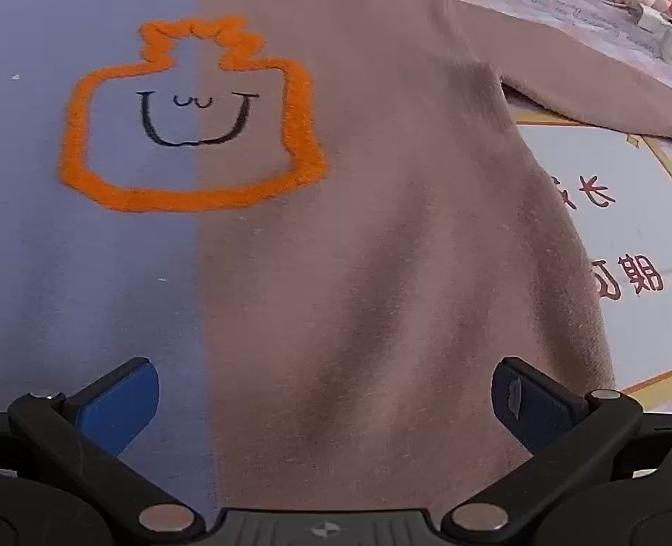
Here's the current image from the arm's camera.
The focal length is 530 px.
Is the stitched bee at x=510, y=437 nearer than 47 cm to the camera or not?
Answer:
This image doesn't seem to have a stitched bee in it.
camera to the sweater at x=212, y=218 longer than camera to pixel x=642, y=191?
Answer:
No
